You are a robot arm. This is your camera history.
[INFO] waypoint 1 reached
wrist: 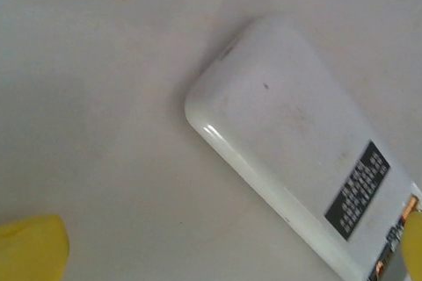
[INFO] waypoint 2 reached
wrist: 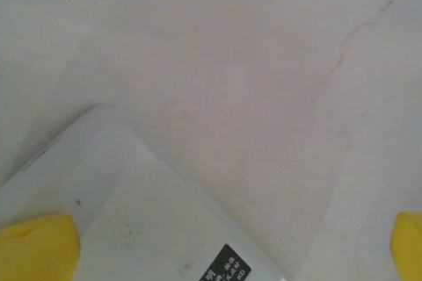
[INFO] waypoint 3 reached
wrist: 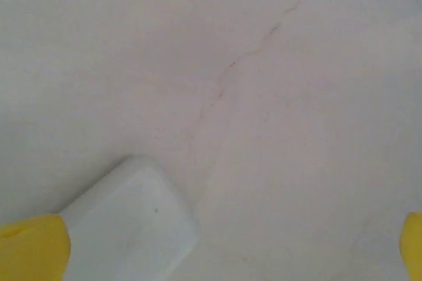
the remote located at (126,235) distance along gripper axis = 4.4 centimetres
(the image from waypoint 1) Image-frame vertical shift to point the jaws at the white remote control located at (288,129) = up
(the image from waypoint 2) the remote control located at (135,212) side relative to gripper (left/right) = left
